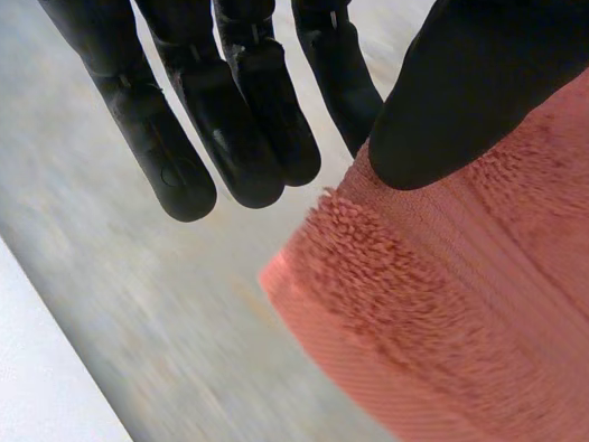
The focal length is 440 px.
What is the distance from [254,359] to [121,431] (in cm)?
19.8

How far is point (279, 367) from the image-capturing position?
20.62 inches

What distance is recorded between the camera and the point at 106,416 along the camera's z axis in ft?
1.857

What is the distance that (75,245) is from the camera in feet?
2.200

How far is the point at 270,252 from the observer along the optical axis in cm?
57.3

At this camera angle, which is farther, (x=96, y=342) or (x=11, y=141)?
(x=11, y=141)

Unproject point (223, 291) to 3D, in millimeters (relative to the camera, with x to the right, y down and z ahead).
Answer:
(-92, 92, 577)

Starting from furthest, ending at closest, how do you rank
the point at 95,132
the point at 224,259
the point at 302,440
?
the point at 95,132 → the point at 224,259 → the point at 302,440

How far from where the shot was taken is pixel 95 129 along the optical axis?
2.355 feet

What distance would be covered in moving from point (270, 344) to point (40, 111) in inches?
22.71

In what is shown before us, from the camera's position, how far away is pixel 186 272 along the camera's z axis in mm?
602

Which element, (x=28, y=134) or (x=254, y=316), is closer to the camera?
(x=254, y=316)

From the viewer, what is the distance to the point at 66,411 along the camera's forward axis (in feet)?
1.752

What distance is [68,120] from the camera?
0.735 m

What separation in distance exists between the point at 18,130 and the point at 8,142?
0.027 m

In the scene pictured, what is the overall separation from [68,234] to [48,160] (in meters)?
0.143

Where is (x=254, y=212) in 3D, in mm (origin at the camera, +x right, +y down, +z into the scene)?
(-53, -12, 598)
